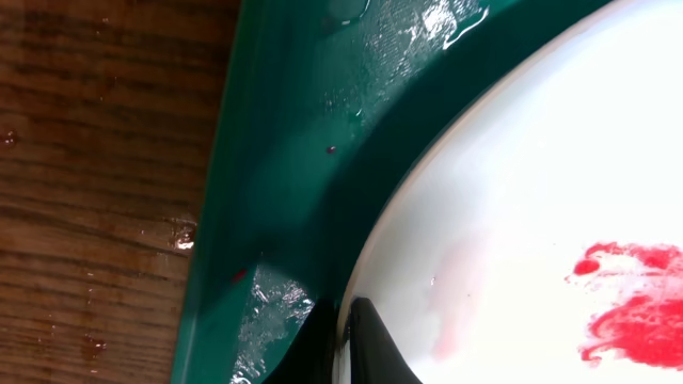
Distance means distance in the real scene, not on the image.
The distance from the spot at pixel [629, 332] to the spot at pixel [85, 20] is 17 centimeters.
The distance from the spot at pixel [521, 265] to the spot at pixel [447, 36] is 6 centimeters.
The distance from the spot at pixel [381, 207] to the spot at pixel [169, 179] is 5 centimeters.
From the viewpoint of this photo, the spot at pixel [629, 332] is 11 centimeters away.
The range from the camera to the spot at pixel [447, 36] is 7 centimeters.
